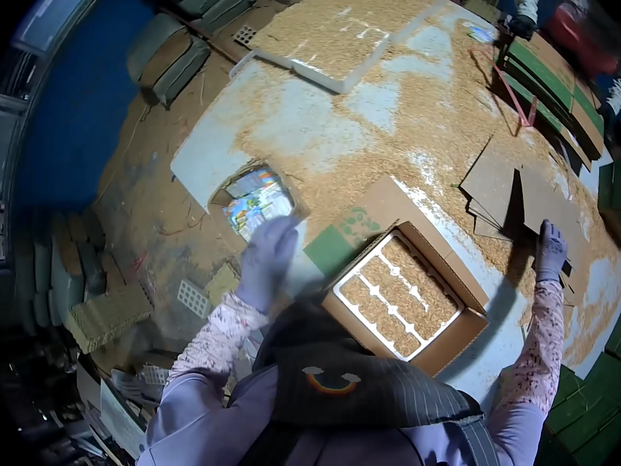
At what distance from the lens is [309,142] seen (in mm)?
591

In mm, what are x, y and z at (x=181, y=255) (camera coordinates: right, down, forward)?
(-1003, 179, 1660)

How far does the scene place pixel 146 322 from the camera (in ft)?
5.677

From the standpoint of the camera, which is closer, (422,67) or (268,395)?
(268,395)

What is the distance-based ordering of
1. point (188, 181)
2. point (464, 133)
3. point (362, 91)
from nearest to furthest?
point (464, 133) → point (362, 91) → point (188, 181)

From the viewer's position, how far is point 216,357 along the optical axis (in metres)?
0.313

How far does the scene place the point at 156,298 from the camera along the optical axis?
1.731m

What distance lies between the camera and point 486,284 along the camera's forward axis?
484mm

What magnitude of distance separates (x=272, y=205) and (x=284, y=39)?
52.0cm

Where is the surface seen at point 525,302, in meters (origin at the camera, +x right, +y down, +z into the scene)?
(0.607, 0.204, 0.446)

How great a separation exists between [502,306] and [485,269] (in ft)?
0.421

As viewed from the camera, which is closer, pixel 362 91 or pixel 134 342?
pixel 362 91

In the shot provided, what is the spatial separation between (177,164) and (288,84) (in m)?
0.458

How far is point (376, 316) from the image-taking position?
46.0cm

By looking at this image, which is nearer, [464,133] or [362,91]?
[464,133]

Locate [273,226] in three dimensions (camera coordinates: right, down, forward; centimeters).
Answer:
(-5.7, -1.0, 36.5)

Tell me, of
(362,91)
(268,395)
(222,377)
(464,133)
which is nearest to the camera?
(268,395)

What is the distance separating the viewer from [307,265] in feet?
1.970

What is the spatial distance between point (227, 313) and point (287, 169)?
1.275 feet

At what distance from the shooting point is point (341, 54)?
492 millimetres

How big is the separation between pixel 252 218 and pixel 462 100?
65.2 cm

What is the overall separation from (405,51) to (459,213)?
508 millimetres

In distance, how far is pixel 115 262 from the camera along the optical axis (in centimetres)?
190.5
